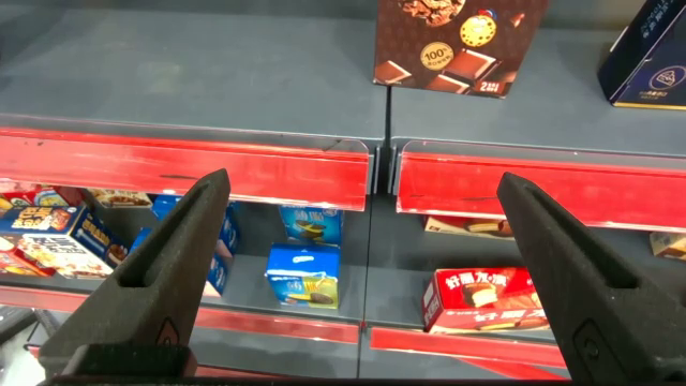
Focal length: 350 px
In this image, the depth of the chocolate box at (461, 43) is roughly 212 mm.
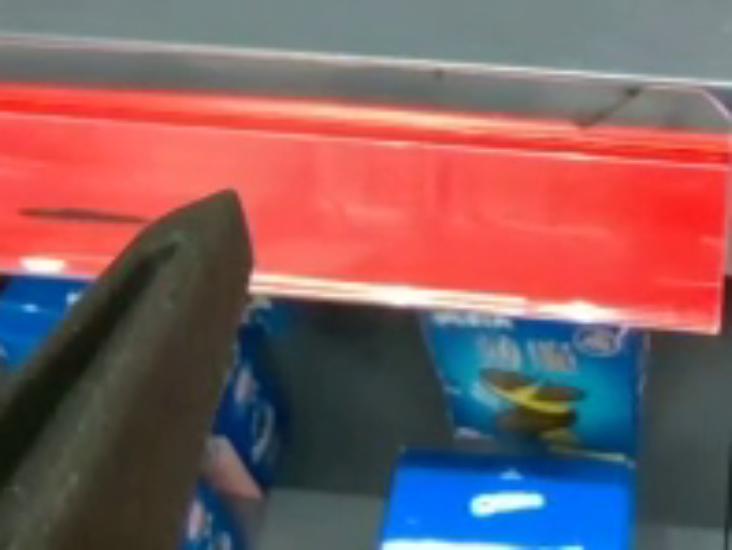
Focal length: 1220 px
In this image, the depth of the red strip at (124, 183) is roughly 255 mm.
